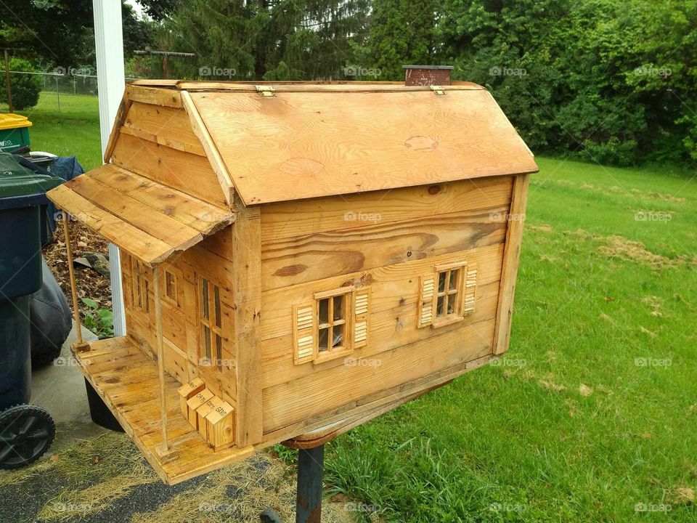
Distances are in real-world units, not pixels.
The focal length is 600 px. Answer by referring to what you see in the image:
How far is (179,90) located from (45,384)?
4.05 m

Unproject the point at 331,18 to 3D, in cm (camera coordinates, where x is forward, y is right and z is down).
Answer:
(2452, -69, -985)

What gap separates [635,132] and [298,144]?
18.9 m

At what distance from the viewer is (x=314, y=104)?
230cm

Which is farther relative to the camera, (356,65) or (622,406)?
(356,65)

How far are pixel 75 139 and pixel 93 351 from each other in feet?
43.2

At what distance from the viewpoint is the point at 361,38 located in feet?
81.5

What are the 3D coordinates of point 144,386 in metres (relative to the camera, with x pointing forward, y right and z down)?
(2.67, -0.90, 0.55)

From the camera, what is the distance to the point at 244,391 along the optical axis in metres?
2.16

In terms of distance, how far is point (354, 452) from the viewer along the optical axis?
4.39m

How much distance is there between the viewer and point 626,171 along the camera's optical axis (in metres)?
17.5

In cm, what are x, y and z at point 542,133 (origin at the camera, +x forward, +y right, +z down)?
(2012, 646, -427)

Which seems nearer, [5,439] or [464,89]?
[464,89]

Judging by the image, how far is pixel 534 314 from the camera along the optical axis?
7.00m

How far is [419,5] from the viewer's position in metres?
23.0

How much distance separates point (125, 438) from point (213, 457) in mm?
2751

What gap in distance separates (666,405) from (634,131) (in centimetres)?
1536

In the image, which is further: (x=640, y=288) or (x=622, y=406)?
(x=640, y=288)

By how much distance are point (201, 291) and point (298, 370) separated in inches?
19.7

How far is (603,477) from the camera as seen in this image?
4.25m

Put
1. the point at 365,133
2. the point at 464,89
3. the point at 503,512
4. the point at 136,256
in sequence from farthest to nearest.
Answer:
the point at 503,512 > the point at 464,89 > the point at 365,133 > the point at 136,256

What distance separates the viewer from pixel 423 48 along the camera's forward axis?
22.5 meters

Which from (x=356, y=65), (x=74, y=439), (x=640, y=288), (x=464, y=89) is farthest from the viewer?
(x=356, y=65)
